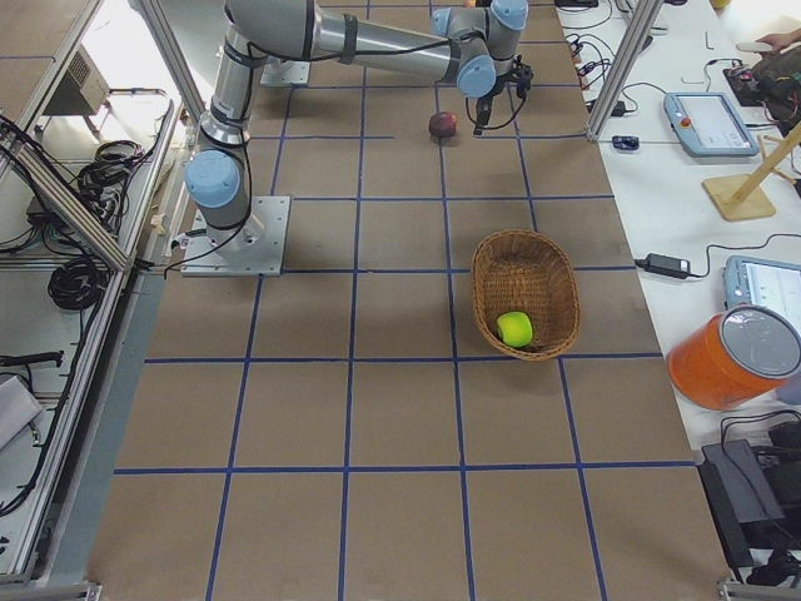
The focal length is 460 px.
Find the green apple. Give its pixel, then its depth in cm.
(515, 328), 99.8 cm
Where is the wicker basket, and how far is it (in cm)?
(525, 282), 114.1 cm
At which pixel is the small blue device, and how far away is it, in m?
(620, 142), 1.493 m
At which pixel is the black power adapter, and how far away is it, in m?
(671, 266), 1.250 m
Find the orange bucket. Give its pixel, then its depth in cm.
(727, 358), 92.6 cm
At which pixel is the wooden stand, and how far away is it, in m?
(740, 197), 1.368 m
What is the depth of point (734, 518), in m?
0.89
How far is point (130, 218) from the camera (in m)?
2.09
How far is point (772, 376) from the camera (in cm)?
90.7
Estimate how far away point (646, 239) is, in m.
1.31
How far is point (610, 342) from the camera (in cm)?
107.8
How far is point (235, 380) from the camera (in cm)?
104.0
